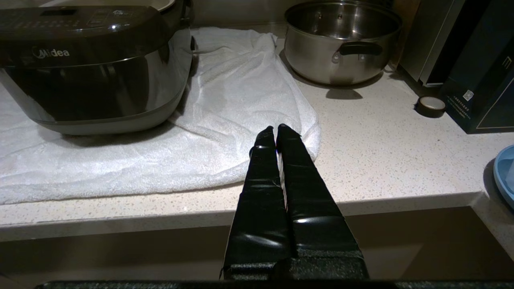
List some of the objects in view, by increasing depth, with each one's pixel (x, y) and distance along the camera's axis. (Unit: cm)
1. black rice cooker: [88, 70]; 33.2 cm
2. blue plate: [503, 161]; 39.3 cm
3. black box: [478, 92]; 44.6 cm
4. stainless steel pot: [343, 42]; 48.8 cm
5. white towel: [240, 87]; 56.1 cm

